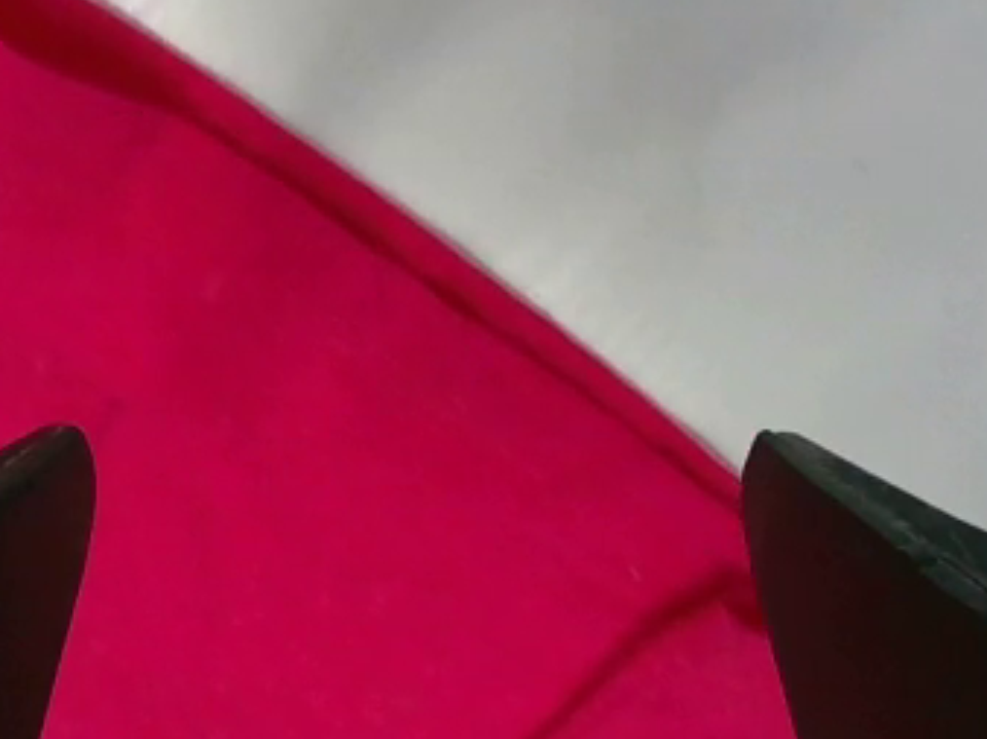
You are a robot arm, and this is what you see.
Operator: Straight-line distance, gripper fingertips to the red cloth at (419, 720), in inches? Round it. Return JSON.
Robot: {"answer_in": 4}
